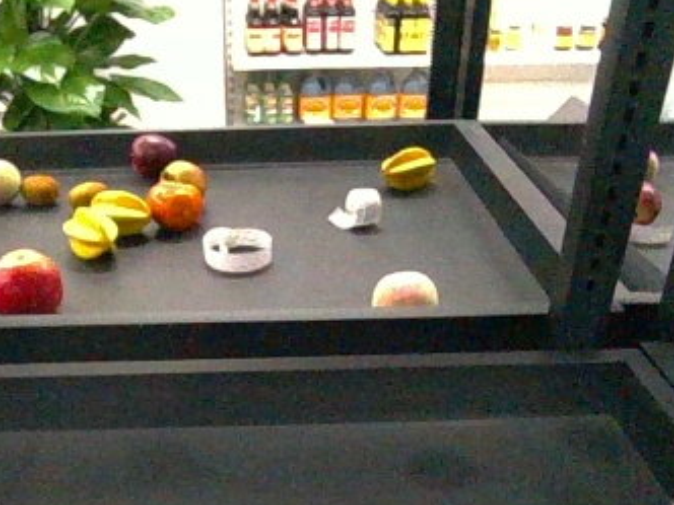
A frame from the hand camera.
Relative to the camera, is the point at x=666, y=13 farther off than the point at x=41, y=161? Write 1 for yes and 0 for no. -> 0
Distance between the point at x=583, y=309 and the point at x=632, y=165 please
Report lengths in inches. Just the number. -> 6.1
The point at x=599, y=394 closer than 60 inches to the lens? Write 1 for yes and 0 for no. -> 1
